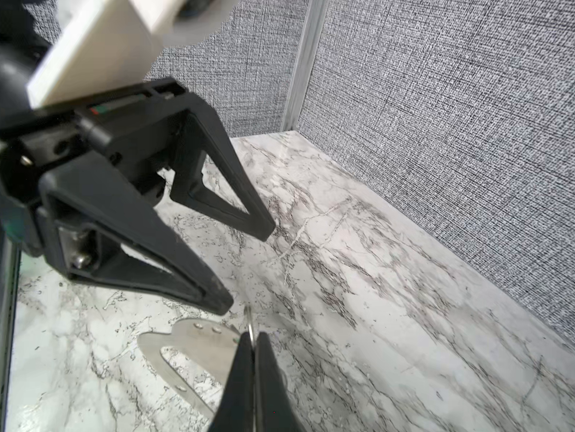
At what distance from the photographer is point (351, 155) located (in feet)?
2.415

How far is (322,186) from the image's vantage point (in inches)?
24.39

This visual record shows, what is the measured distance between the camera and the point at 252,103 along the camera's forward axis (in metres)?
0.753

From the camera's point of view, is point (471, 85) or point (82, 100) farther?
point (471, 85)

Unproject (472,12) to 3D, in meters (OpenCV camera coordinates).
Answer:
(0.331, -0.347, 0.479)

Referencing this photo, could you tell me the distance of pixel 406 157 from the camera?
24.72 inches

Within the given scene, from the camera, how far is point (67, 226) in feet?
0.282

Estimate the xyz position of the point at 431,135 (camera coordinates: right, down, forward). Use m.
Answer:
(0.312, -0.168, 0.579)

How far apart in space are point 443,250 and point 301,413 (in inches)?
17.12

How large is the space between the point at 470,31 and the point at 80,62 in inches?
25.16

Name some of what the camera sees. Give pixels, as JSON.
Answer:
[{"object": "flat grey oval metal keyring", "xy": [194, 347]}]

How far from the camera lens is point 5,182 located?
72mm

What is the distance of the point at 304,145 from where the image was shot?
30.01 inches

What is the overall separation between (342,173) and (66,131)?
2.151 ft

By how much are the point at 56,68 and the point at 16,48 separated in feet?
0.209

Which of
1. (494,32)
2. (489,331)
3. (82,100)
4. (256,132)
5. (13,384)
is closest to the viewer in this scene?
(82,100)

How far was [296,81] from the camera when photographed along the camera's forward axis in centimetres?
79.8

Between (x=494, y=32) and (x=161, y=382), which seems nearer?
(x=161, y=382)
